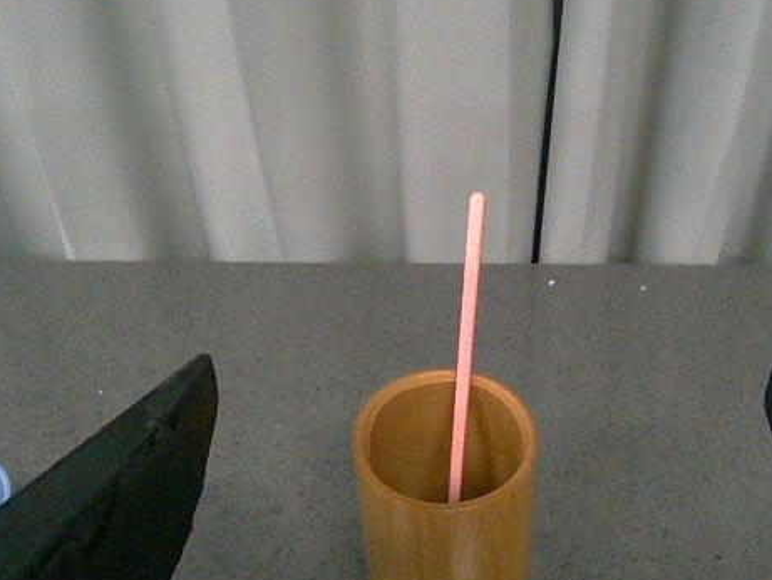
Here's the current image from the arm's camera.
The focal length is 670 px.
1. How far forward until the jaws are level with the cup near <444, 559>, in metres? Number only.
0.090
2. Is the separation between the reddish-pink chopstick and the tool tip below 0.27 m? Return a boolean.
true
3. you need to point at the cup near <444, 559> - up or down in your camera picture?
down
